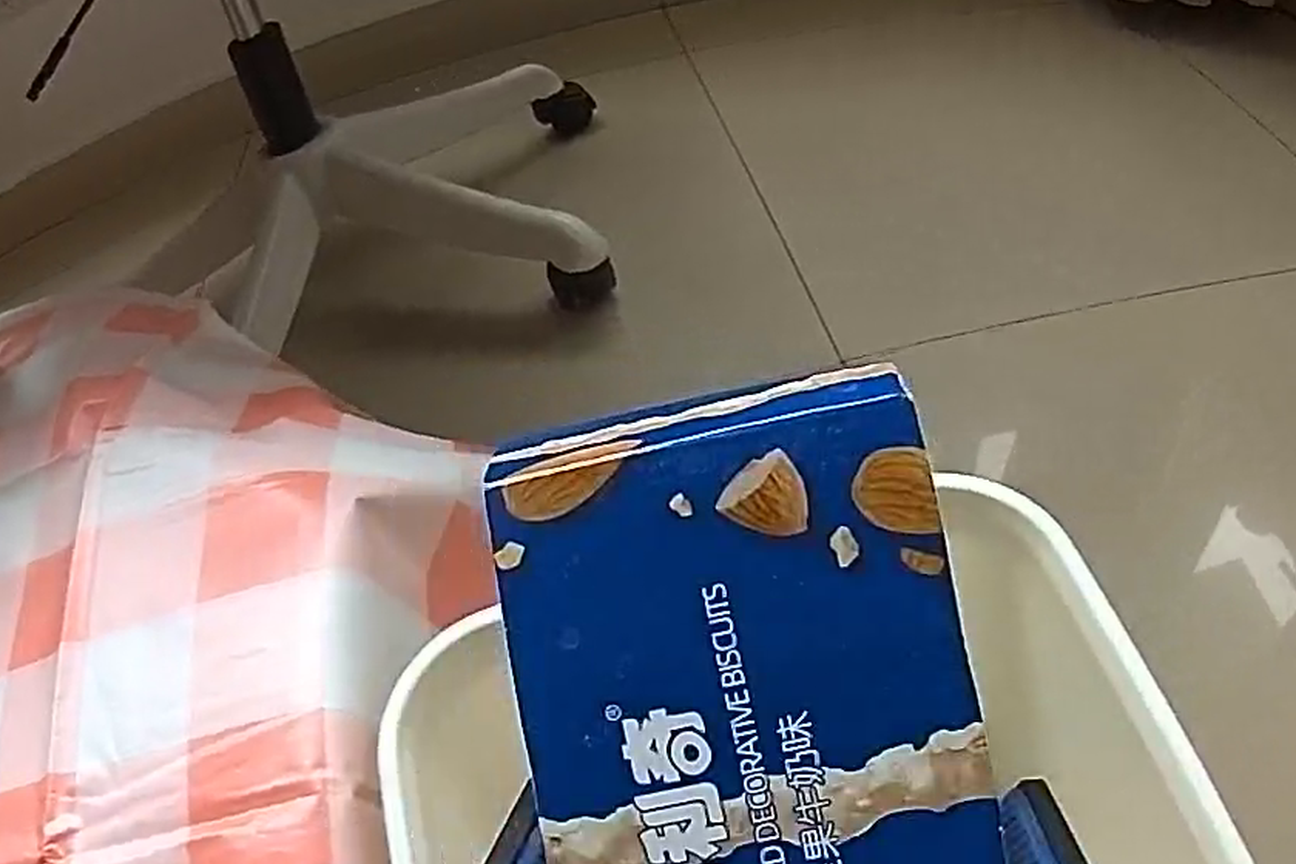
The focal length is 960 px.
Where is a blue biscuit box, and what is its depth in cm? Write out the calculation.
Location: (727, 596)
Edges: (542, 822), (985, 734)
Apparent size = √((985 - 542)² + (822 - 734)²) = 452 px
Real size ≈ 5.5 cm
Depth = focal length × real size / apparent size = 960 × 5.5 / 452 = 11.7 cm
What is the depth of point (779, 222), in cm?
80.8
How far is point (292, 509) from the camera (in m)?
0.325
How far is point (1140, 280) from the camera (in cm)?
74.8
